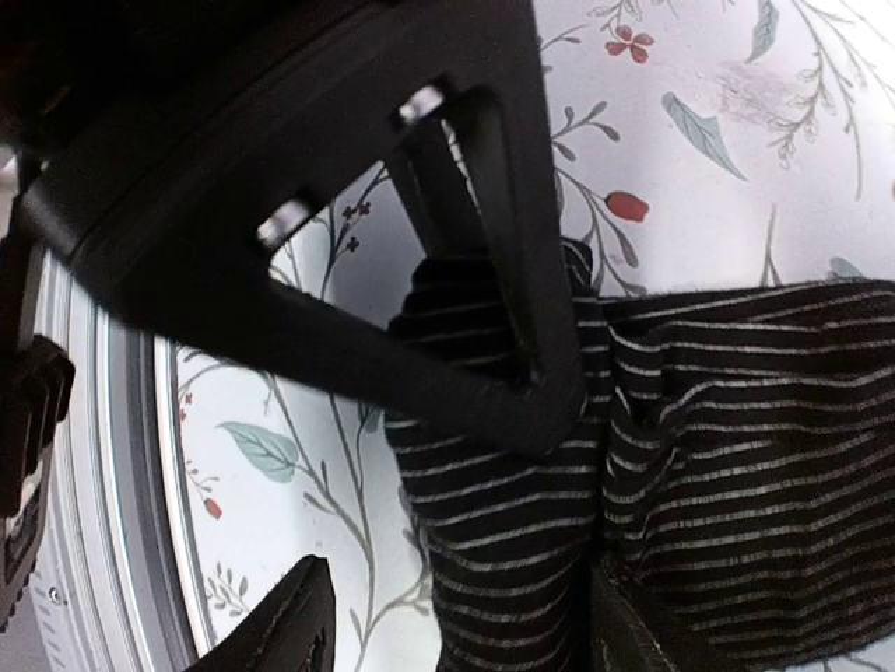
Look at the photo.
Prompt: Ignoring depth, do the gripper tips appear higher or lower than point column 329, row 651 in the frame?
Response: higher

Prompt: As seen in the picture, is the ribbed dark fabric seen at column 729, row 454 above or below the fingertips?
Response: above

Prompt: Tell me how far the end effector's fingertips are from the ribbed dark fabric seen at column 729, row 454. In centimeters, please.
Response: approx. 6.7 cm

